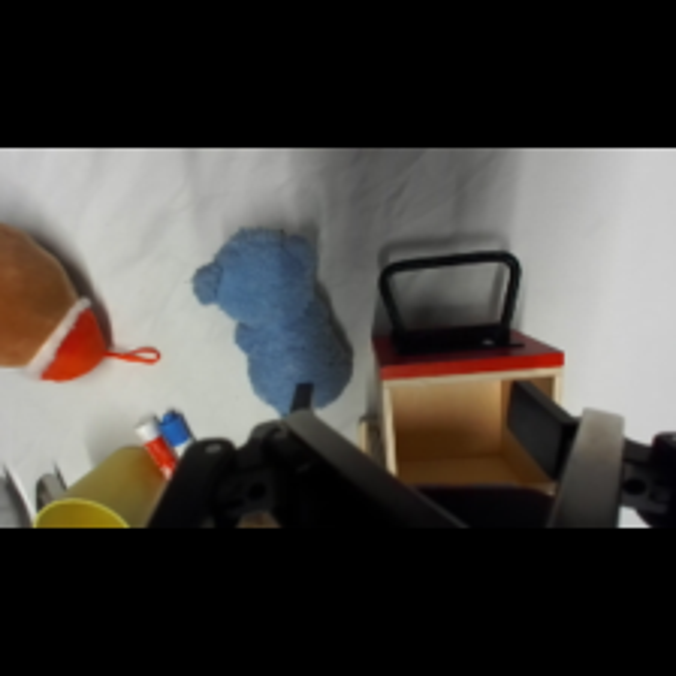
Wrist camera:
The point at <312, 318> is 3.9cm above the table.
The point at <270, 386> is 4.8cm above the table.
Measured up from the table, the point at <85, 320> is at 2.9cm.
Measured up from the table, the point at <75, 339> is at 3.9cm.
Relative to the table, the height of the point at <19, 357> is 5.7cm.
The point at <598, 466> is 22.9cm above the table.
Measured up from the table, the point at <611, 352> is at 0.0cm.
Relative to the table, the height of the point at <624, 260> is 0.0cm.
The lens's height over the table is 30.0cm.
